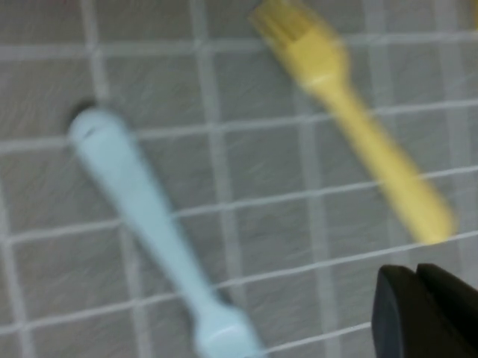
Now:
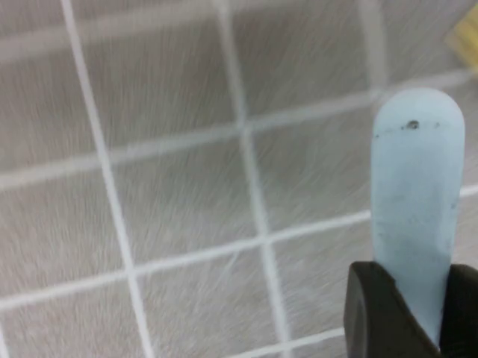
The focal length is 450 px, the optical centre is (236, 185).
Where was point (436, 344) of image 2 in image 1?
on the gripper
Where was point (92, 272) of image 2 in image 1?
out of view
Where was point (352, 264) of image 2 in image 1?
on the gripper
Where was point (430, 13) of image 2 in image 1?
out of view
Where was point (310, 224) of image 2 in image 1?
[171, 129]
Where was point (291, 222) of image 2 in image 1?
[155, 125]
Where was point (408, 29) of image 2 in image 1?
out of view
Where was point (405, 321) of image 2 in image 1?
on the gripper
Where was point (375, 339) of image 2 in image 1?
on the gripper
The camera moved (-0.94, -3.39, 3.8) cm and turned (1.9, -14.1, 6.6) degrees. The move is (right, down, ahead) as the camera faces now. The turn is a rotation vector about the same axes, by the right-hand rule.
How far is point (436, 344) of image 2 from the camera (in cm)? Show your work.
In image 1: it moves with the camera, so can't triangulate
Estimated depth ≈ 11.4 cm
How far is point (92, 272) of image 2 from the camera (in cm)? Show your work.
In image 1: out of view, so can't triangulate
Estimated depth ≈ 16.2 cm
